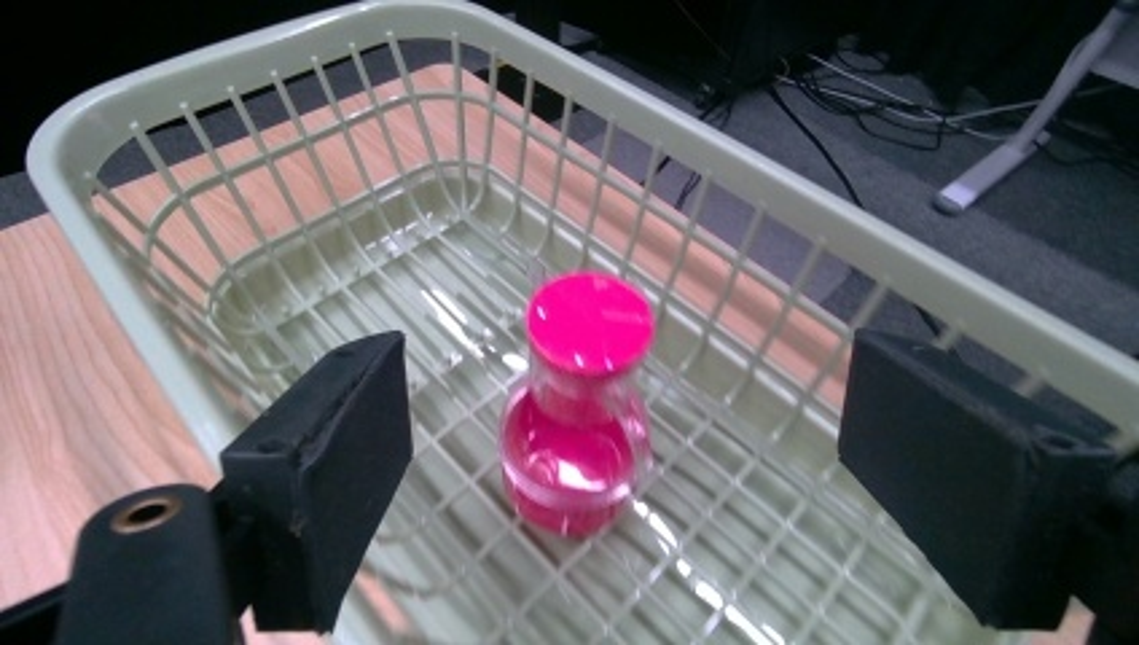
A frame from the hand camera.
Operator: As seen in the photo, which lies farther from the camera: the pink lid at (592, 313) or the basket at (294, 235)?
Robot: the basket
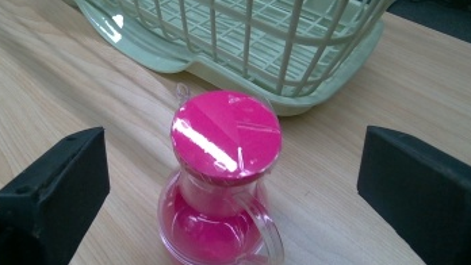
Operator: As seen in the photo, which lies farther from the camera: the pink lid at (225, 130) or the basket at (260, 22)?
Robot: the basket
